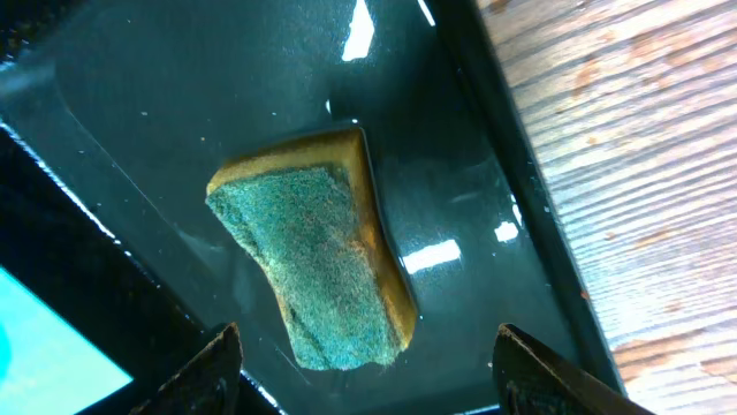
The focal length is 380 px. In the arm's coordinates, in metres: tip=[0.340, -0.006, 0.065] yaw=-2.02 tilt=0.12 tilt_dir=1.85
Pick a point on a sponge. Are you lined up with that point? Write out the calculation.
Sponge: pixel (290, 196)
Where the gripper would land: (378, 229)
Gap right in the image ≈ -0.030 m
Gap up in the image ≈ 0.017 m
Image right, in the arm's axes = (cos(yaw), sin(yaw)) = (cos(-2.02), sin(-2.02)) = (-0.434, -0.901)
Image up, in the arm's axes = (-sin(yaw), cos(yaw)) = (0.901, -0.434)
Move = gap right * image right + gap up * image up = -0.030 * (-0.434, -0.901) + 0.017 * (0.901, -0.434) = (0.028, 0.020) m
Target = tip + move = (0.340, -0.006) + (0.028, 0.020) = (0.368, 0.014) m
Length of the move = sqrt(0.028^2 + 0.020^2) = 0.034 m
Lined up (within 0.02 m)? 0.034 >= 0.02, so no
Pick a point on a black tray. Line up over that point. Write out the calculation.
Black tray: pixel (162, 85)
Where the gripper would land: (378, 229)
Gap right in the image ≈ -0.082 m
Gap up in the image ≈ 0.048 m
Image right, in the arm's axes = (cos(yaw), sin(yaw)) = (cos(-2.02), sin(-2.02)) = (-0.434, -0.901)
Image up, in the arm's axes = (-sin(yaw), cos(yaw)) = (0.901, -0.434)
Move = gap right * image right + gap up * image up = -0.082 * (-0.434, -0.901) + 0.048 * (0.901, -0.434) = (0.079, 0.053) m
Target = tip + move = (0.340, -0.006) + (0.079, 0.053) = (0.419, 0.047) m
Length of the move = sqrt(0.079^2 + 0.053^2) = 0.095 m
Lined up already (within 0.02 m)? 0.095 >= 0.02, so no
